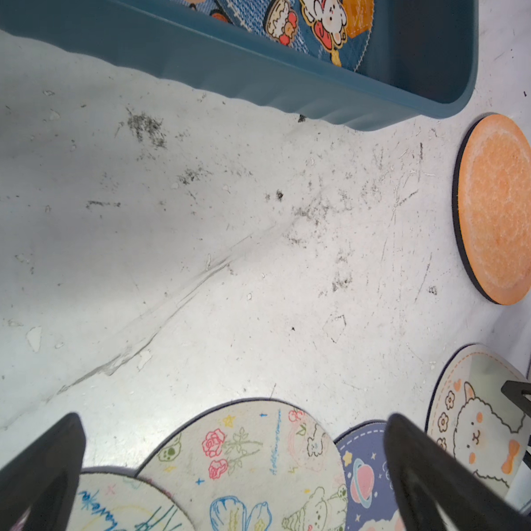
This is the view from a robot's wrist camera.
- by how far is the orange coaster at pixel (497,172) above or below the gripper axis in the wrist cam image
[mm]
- 17 mm up.
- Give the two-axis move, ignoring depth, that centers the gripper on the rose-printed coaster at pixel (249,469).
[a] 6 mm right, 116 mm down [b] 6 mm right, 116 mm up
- [a] 6 mm right, 116 mm down
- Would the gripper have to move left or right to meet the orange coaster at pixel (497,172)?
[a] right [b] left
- [a] right
